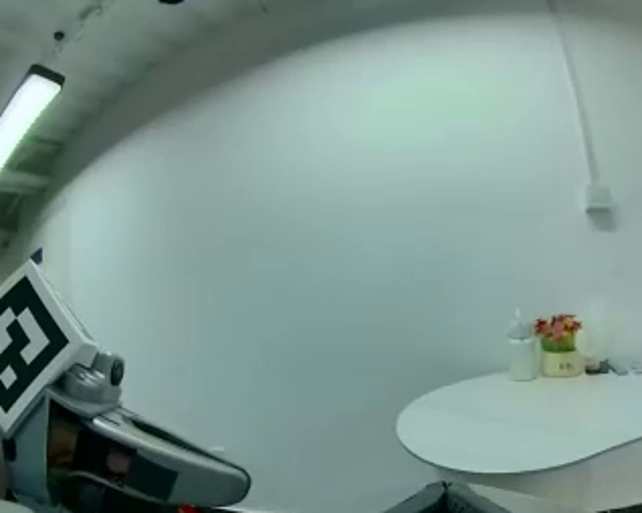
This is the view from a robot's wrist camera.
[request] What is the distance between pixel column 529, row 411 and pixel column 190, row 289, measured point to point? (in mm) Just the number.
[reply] 1476
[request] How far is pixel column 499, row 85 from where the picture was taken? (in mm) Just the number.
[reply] 976
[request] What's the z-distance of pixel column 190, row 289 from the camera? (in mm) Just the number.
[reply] 1513
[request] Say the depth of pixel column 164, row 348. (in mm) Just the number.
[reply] 1590
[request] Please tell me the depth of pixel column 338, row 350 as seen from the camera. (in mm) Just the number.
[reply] 1129
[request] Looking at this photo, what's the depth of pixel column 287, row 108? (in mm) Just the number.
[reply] 1374
